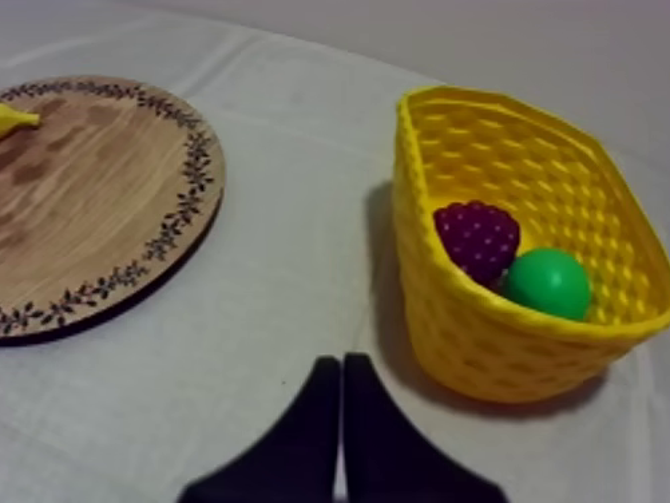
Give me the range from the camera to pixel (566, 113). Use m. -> 0.611 m
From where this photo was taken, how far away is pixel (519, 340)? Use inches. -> 9.6 in
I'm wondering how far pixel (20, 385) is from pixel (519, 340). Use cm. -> 27.9 cm
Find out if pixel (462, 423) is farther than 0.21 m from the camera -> yes
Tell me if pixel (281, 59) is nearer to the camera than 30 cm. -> no
